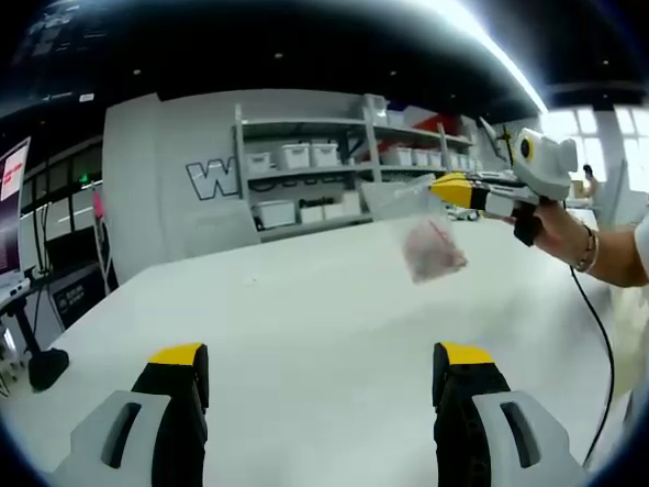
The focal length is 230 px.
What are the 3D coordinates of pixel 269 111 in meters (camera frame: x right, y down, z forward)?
(-0.702, -1.707, 2.611)

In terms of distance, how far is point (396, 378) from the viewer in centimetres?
17.7

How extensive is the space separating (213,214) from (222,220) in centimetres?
6.8

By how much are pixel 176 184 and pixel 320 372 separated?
2.802 m

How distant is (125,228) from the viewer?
6.668 feet

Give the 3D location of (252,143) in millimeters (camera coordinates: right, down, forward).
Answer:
(-850, -1181, 2477)

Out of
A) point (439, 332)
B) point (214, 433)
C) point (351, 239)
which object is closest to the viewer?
point (214, 433)

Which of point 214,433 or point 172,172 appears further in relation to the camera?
point 172,172

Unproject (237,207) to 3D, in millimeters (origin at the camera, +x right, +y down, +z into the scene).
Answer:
(-557, -234, 1415)

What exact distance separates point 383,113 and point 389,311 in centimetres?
303.8

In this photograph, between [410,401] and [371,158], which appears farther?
[371,158]

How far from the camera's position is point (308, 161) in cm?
230.5

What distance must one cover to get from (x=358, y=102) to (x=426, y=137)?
1208 mm

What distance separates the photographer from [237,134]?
6.765 ft

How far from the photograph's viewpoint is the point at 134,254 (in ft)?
6.912

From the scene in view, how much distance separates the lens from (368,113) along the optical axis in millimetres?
2533

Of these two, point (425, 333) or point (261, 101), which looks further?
point (261, 101)

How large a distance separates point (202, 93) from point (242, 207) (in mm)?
2115

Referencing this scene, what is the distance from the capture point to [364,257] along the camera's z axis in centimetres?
62.6

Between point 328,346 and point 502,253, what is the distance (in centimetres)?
50.5

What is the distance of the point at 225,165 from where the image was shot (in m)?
2.463

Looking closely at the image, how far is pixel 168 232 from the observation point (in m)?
2.279

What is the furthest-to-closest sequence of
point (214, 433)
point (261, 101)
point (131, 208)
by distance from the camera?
point (261, 101), point (131, 208), point (214, 433)
